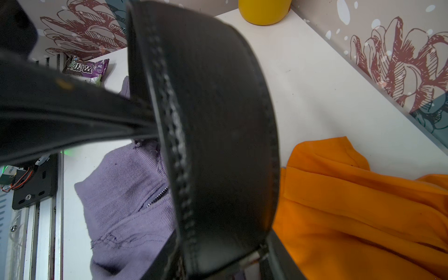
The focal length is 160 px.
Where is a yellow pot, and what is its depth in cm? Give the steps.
Location: (262, 12)
Edges: (240, 12), (287, 12)
Apparent size = 287 - 240 = 47 px
Actual size: about 14.0 cm
Depth = focal length * actual size / apparent size = 160 * 14.0 / 47 = 47.7 cm
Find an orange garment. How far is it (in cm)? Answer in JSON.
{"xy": [361, 224], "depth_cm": 22.3}
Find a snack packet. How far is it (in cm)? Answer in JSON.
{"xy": [89, 71], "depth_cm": 41.8}
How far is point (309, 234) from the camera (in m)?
0.24
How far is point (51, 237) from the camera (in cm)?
28.1
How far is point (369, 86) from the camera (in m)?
0.37
